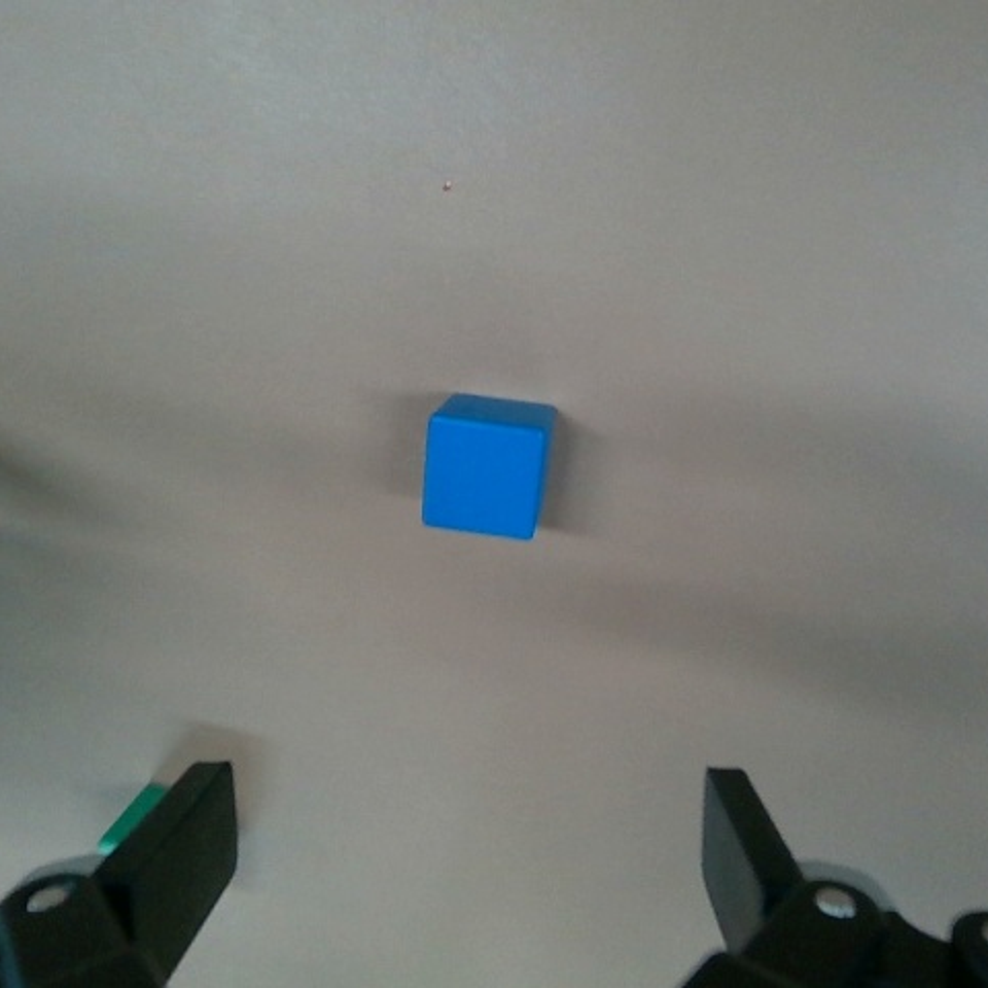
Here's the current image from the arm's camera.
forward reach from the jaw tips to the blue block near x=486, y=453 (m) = 0.174
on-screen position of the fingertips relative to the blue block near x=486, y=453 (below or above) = below
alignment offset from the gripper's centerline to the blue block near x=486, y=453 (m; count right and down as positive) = [-0.005, -0.058]
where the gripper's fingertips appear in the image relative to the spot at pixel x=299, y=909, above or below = above
